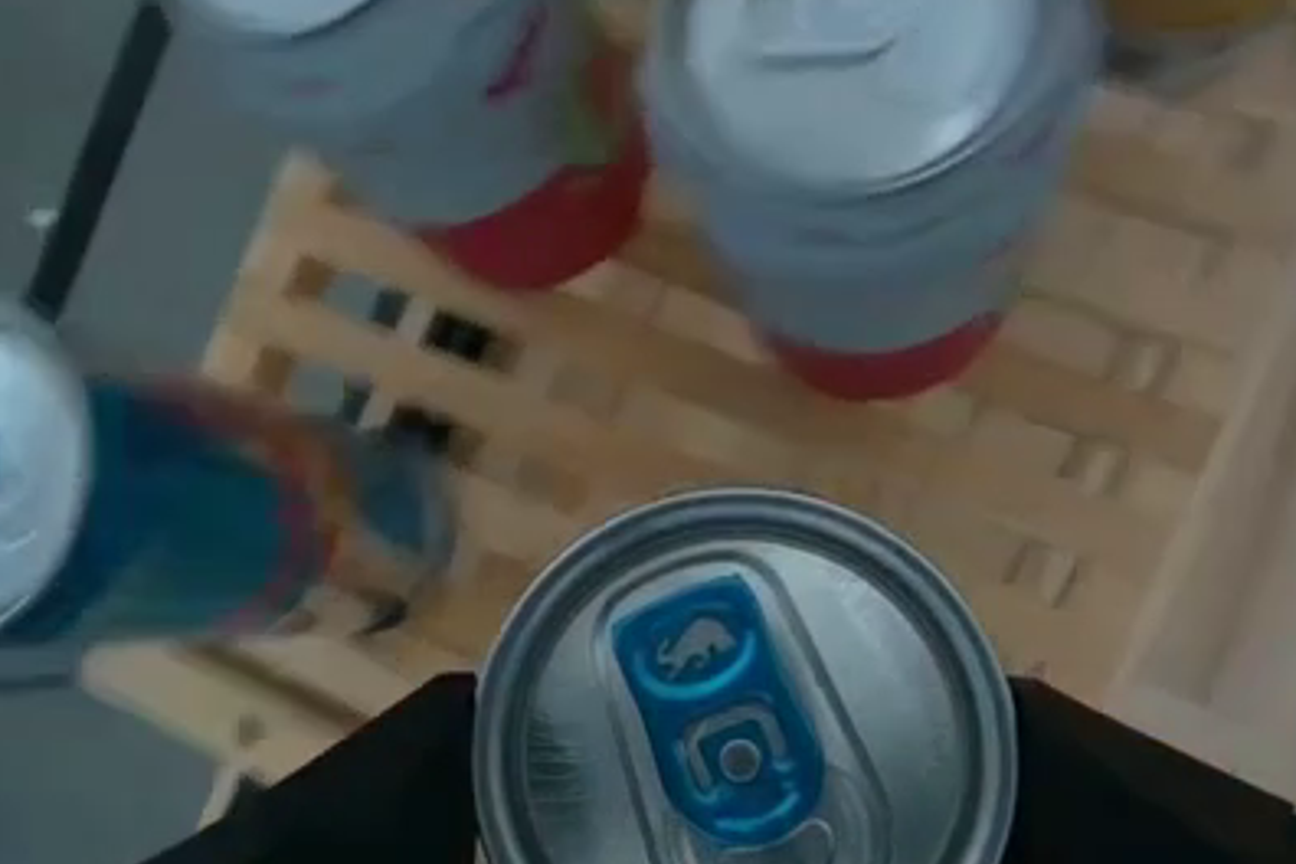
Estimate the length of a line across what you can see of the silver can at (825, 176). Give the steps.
Actual size ≈ 5.5 cm
Edge pixels: (682, 176), (1058, 176)
Size in the image = 1058 - 682 = 376 px
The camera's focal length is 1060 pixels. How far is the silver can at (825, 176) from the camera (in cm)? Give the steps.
Distance = focal length × actual size / size in the image = 1060 × 5.5 / 376 = 15.5 cm
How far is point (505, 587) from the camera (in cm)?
28.0
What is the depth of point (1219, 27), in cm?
21.2
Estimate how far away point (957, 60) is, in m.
0.141
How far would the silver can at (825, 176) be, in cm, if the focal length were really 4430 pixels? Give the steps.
Distance = focal length × actual size / size in the image = 4430 × 5.5 / 376 = 64.8 cm
